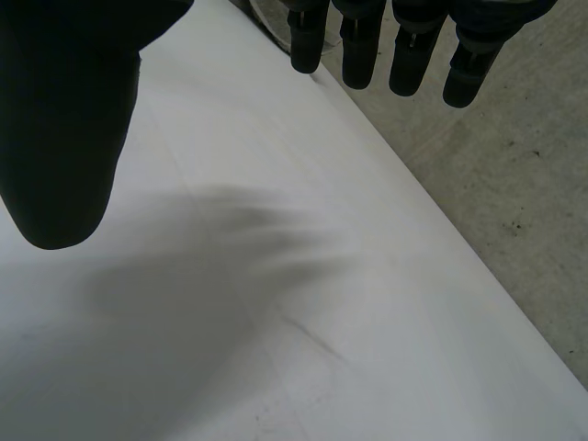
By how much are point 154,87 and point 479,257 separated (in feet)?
1.841

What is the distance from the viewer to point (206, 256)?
0.615ft

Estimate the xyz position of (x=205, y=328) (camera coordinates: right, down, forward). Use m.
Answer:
(-0.038, 0.049, 0.159)

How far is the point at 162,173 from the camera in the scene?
0.207 metres

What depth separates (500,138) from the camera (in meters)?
0.592

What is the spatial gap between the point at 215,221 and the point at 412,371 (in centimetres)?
16.4

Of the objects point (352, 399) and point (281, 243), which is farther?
point (281, 243)

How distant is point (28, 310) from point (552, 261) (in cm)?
64.8

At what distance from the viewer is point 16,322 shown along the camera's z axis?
0.113 metres

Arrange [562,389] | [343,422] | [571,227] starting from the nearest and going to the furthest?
[343,422]
[562,389]
[571,227]

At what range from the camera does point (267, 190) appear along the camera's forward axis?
0.272 m

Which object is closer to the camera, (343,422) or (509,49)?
(343,422)

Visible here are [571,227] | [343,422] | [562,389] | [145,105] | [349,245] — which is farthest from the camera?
[571,227]

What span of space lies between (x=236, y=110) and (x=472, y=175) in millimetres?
464

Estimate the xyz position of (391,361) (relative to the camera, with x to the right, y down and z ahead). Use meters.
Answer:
(0.066, 0.094, 0.234)

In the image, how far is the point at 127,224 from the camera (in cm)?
16.7

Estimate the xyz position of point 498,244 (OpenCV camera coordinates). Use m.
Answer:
(0.341, 0.045, 0.591)

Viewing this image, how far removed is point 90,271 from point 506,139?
0.637m

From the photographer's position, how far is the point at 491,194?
599 mm

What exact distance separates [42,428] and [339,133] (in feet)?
1.524

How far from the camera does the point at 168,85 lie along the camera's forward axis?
27.7 centimetres

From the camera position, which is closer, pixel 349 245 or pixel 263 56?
pixel 349 245

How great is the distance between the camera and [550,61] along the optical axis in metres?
0.550
